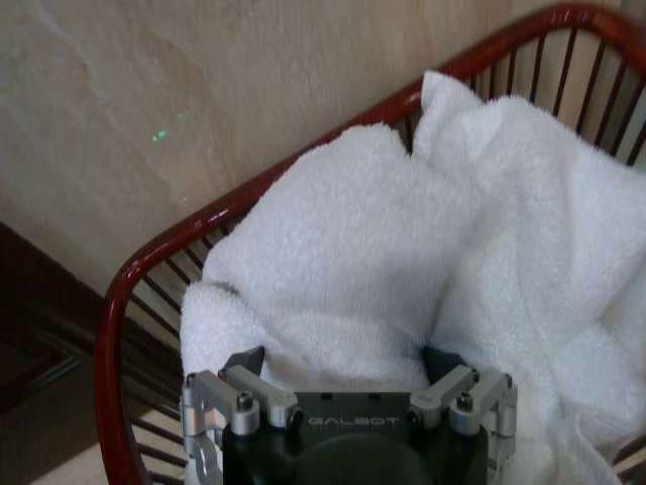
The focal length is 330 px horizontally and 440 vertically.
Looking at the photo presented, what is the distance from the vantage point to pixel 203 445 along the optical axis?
144 millimetres

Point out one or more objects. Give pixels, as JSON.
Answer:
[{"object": "towel", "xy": [404, 263]}]
